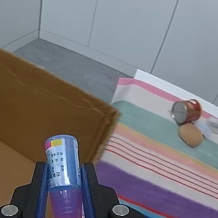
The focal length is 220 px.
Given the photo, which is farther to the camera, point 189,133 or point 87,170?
point 189,133

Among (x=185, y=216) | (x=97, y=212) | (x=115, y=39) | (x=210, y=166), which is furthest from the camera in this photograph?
(x=115, y=39)

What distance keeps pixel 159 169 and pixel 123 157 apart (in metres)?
0.079

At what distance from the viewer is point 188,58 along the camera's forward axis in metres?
1.230

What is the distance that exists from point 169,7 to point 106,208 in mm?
1241

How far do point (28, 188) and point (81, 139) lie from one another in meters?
0.209

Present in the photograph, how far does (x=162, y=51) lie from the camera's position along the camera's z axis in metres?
1.278

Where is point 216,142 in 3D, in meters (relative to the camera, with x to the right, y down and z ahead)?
(0.290, 0.084, 0.521)

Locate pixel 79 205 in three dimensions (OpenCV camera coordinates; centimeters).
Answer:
(-1.4, 5.3, 10.8)

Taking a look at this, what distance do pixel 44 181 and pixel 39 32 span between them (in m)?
1.642

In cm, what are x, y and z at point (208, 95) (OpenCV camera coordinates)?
(65.7, -9.0, 130.5)

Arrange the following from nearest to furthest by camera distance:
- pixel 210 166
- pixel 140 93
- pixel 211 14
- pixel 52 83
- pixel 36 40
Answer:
pixel 52 83
pixel 210 166
pixel 140 93
pixel 211 14
pixel 36 40

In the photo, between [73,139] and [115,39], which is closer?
[73,139]

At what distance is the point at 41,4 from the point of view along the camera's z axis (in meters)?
1.377

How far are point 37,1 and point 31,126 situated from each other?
1326 mm

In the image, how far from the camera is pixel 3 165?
358 mm

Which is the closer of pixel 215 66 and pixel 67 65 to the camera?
pixel 215 66

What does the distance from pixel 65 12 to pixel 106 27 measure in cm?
31.6

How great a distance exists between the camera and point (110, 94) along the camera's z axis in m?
1.279

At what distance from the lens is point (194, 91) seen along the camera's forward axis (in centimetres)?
133.6

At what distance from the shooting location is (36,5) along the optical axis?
1.338 metres

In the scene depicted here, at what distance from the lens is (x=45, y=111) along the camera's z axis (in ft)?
0.959

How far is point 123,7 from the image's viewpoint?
1201mm
